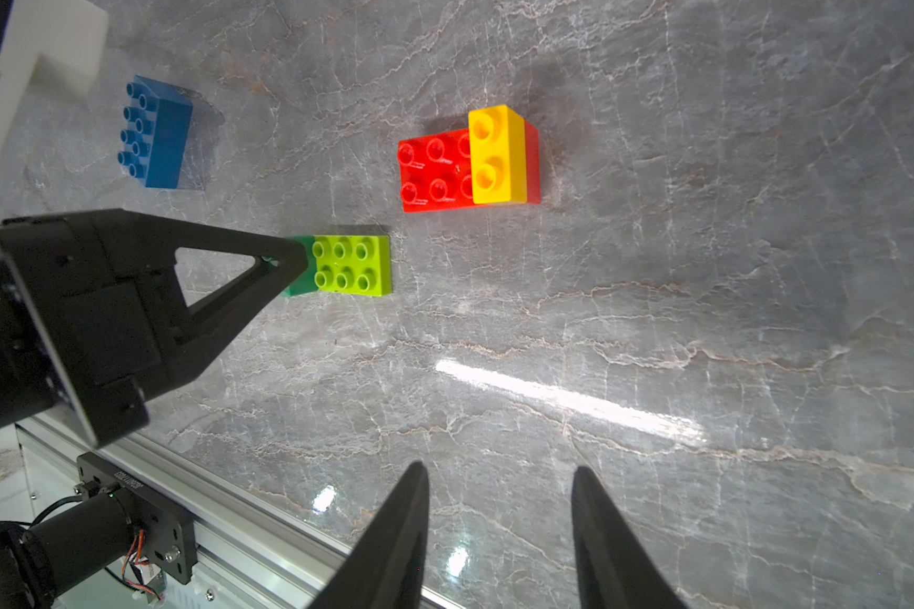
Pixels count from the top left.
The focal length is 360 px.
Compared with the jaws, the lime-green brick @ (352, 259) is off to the left.
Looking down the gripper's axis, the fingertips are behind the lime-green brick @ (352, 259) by 0.12 m.
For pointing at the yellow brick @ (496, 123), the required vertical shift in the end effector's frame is up.
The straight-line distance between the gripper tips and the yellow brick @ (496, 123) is 0.11 m.
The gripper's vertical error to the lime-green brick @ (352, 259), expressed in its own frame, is 0.01 m up.
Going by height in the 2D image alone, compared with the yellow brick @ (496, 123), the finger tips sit lower.
